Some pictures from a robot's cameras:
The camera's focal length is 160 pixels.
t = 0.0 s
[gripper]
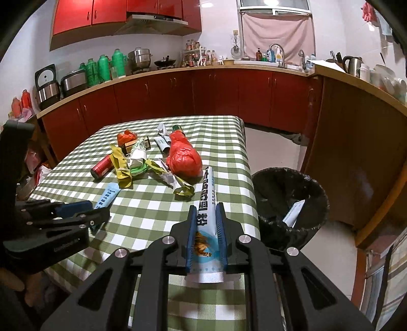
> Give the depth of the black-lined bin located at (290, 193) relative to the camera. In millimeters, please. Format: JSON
{"answer_mm": 407}
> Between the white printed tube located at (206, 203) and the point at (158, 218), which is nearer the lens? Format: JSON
{"answer": "white printed tube located at (206, 203)"}
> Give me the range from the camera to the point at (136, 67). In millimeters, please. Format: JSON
{"answer_mm": 1373}
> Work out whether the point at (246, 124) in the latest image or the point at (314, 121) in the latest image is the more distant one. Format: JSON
{"answer": "point at (246, 124) in the latest image"}
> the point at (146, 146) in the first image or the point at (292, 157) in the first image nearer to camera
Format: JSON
{"answer": "point at (146, 146) in the first image"}
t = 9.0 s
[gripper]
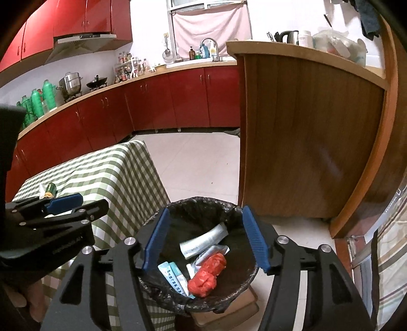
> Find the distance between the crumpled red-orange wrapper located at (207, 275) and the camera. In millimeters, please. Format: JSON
{"answer_mm": 230}
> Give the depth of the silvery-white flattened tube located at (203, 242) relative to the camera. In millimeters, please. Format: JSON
{"answer_mm": 291}
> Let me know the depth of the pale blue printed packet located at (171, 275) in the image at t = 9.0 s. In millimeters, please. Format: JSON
{"answer_mm": 232}
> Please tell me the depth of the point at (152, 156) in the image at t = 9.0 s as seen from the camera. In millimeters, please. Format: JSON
{"answer_mm": 1446}
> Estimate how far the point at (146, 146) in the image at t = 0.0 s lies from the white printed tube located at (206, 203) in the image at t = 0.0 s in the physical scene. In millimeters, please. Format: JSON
{"answer_mm": 226}
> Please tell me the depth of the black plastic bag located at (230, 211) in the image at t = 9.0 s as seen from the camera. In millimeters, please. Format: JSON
{"answer_mm": 293}
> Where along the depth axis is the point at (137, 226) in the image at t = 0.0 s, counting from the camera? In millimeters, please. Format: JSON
{"answer_mm": 156}
